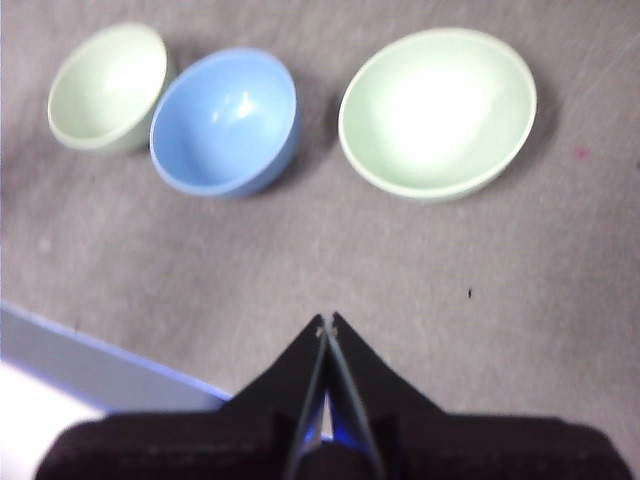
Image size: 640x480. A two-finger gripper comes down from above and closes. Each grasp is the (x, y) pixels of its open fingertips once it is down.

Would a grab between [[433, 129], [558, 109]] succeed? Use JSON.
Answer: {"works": true}

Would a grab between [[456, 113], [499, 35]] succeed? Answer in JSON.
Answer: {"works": true}

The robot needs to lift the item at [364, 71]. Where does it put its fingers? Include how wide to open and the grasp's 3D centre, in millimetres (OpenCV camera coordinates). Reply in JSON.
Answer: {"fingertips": [[337, 157], [438, 134]], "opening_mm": 83, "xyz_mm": [47, -75, 366]}

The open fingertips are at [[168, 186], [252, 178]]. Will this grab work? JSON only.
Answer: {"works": false, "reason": "slips"}

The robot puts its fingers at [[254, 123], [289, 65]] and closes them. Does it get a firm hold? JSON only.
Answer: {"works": true}

